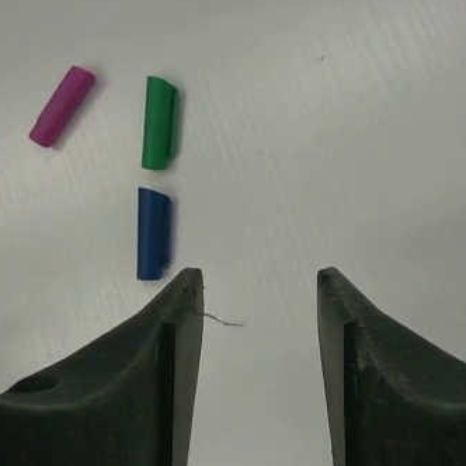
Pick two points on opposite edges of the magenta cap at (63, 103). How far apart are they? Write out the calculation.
True size ~ 4.1 cm
Edge pixels: (38, 142), (86, 70)
Size in pixels = sqrt((86 - 38)**2 + (142 - 70)**2) = 87 px
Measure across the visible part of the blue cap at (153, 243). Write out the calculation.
True size ~ 3.9 cm
Edge pixels: (153, 280), (155, 191)
Size in pixels = sqrt((155 - 153)**2 + (280 - 191)**2) = 89 px
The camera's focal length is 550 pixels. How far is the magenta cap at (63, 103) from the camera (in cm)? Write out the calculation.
Depth = focal length * true size / size in pixels = 550 * 4.1 / 87 = 25.9 cm
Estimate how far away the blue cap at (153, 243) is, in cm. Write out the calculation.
Depth = focal length * true size / size in pixels = 550 * 3.9 / 89 = 24.1 cm
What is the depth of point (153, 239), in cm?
24.5
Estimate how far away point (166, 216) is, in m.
0.251
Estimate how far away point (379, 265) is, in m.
0.235
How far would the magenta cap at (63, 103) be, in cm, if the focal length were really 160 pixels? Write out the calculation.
Depth = focal length * true size / size in pixels = 160 * 4.1 / 87 = 7.5 cm
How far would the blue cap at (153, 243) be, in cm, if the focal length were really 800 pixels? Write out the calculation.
Depth = focal length * true size / size in pixels = 800 * 3.9 / 89 = 35.1 cm
